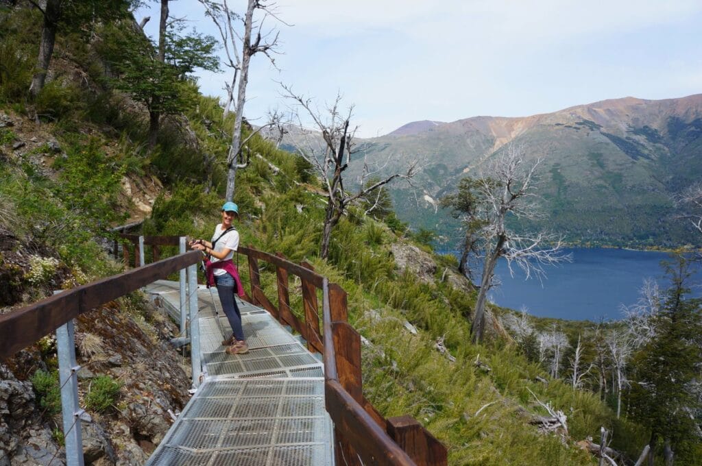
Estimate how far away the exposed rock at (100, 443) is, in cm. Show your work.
Endpoints: (95, 421), (95, 465)
True span ≈ 27.4 cm
Span in pixels = 465 - 421 = 44 px
Focal length ≈ 390 px
Depth = focal length · true span / span in pixels = 390 · 27.4 / 44 = 242.9 cm
